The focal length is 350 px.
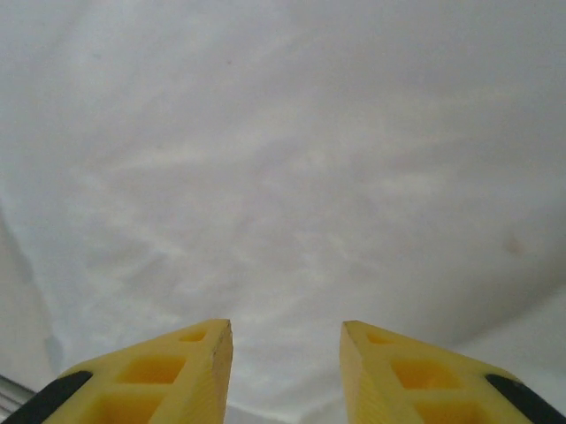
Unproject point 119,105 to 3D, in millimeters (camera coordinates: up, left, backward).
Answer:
(61, 93, -199)

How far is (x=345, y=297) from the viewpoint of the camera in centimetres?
16.7

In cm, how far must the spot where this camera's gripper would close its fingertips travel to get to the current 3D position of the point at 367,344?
2.6

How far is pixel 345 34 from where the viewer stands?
0.132m

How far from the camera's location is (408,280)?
15.0 centimetres

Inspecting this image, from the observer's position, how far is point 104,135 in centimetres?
21.2

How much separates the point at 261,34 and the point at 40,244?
0.268 metres

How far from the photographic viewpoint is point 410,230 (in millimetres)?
142

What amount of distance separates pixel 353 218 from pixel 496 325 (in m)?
0.071

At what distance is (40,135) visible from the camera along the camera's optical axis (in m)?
0.245

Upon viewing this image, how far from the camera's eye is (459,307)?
0.143 metres

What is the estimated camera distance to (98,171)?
0.226 metres

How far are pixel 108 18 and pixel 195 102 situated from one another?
7.0 centimetres

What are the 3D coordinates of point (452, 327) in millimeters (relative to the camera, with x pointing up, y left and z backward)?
(-49, -73, -147)

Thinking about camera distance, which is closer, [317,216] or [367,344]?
[367,344]

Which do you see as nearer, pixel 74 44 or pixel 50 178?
pixel 74 44

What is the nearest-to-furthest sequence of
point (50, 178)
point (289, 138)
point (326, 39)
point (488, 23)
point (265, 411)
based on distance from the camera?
point (488, 23) < point (326, 39) < point (289, 138) < point (265, 411) < point (50, 178)

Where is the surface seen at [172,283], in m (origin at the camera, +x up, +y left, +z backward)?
(-0.047, 0.071, -0.225)

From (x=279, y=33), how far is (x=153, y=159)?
0.101 m

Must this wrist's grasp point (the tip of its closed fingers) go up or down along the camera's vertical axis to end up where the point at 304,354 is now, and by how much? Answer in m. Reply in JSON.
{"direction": "down", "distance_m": 0.045}

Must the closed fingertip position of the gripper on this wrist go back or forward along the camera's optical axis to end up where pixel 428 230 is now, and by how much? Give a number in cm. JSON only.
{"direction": "forward", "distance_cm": 4.5}

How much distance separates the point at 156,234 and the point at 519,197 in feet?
0.624

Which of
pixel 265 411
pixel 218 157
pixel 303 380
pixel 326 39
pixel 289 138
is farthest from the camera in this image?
pixel 265 411

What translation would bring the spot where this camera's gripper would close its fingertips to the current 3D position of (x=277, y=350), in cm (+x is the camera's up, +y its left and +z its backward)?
(-4.6, 0.4, -10.5)

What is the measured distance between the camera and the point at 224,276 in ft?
0.659

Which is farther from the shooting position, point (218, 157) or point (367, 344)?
point (218, 157)

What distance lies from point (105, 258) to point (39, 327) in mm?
174
